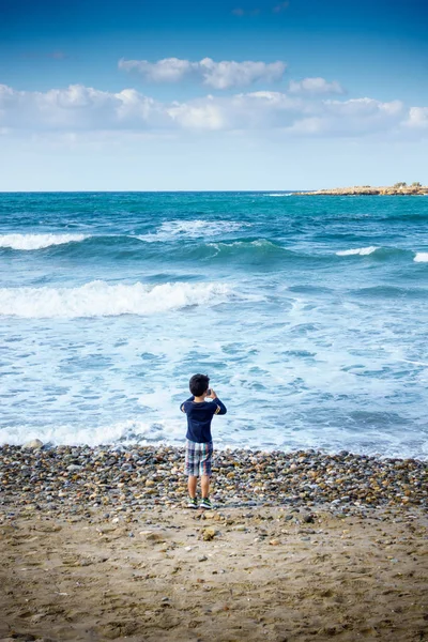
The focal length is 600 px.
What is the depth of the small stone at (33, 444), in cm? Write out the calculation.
Endpoints: (22, 447), (42, 442)
Actual size ~ 29.1 cm
Size in the image = sqrt((42 - 22)**2 + (447 - 442)**2) = 21 px
Distance from the camera = focal length * actual size / size in the image = 600 * 29.1 / 21 = 831.4 cm
